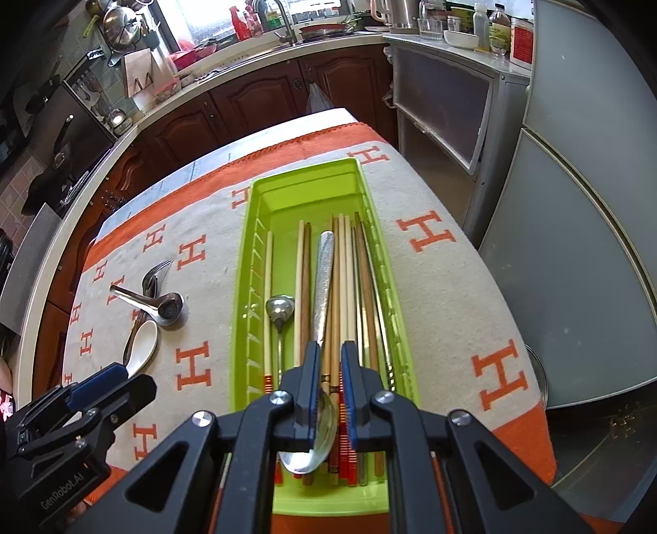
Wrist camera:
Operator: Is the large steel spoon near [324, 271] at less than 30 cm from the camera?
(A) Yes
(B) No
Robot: (A) Yes
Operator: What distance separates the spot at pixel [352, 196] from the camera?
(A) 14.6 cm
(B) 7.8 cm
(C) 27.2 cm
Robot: (C) 27.2 cm
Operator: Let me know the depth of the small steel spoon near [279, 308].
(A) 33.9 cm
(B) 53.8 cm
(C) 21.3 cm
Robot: (C) 21.3 cm
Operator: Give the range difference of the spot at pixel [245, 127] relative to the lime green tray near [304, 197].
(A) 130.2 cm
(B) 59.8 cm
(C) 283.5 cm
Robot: (B) 59.8 cm
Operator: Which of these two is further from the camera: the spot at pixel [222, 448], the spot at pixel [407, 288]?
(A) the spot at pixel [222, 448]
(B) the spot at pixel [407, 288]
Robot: (B) the spot at pixel [407, 288]
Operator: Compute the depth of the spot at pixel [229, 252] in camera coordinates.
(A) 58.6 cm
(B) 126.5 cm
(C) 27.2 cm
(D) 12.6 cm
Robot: (C) 27.2 cm
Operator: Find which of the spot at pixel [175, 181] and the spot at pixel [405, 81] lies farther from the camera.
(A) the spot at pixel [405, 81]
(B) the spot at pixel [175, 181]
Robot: (A) the spot at pixel [405, 81]
